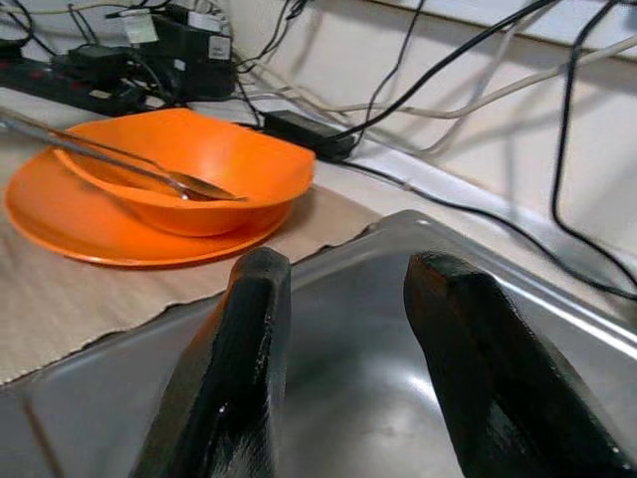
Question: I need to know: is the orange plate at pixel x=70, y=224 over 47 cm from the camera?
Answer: no

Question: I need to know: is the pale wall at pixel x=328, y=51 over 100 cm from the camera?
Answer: no

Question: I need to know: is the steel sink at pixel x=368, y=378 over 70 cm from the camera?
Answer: no

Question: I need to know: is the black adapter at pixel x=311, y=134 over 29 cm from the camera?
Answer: yes

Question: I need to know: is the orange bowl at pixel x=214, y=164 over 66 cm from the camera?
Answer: no

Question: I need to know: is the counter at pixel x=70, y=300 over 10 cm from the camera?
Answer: yes

